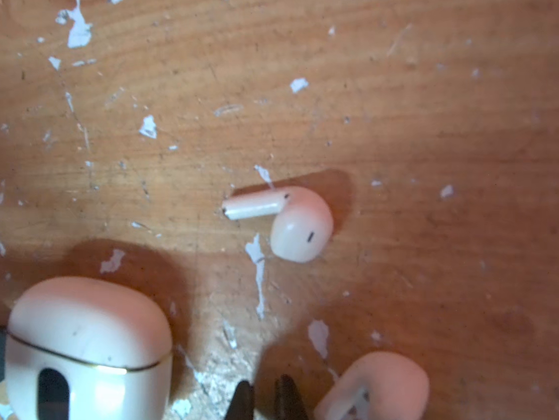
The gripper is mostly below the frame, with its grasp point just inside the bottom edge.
The left/right displacement of the closed charging case seen at <89, 365> relative to the tool tip is 5.1 centimeters to the left.
